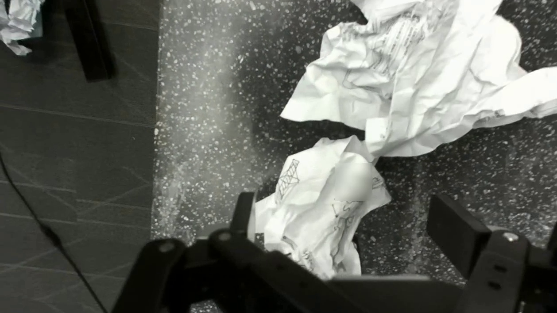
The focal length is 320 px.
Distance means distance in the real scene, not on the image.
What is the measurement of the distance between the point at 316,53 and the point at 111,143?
1074 mm

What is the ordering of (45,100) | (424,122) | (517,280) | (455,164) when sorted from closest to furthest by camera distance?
(517,280) → (424,122) → (455,164) → (45,100)

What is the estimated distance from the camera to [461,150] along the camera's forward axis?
23.1 centimetres

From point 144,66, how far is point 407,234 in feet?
3.328

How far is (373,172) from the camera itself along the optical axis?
19.4 centimetres

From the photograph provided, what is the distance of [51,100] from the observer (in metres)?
1.071

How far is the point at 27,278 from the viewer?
4.165 feet

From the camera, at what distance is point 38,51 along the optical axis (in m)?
1.030

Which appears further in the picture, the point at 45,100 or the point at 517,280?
the point at 45,100

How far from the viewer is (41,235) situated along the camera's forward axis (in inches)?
47.76

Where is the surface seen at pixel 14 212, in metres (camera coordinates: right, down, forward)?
(-0.960, 0.206, 1.188)

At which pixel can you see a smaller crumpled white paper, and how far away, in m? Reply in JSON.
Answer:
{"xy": [324, 196], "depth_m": 0.194}

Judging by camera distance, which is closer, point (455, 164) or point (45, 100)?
point (455, 164)

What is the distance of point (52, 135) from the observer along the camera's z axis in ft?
3.621

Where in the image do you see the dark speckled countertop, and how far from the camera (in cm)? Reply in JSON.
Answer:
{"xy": [200, 108], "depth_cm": 22.4}

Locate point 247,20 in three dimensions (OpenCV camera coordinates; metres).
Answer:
(-0.020, -0.087, 0.209)

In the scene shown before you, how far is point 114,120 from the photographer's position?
1.089 meters

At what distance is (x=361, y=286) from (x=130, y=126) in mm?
1139

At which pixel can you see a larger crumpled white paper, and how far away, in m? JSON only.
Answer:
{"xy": [417, 86], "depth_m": 0.172}

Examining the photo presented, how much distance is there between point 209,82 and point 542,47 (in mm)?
221
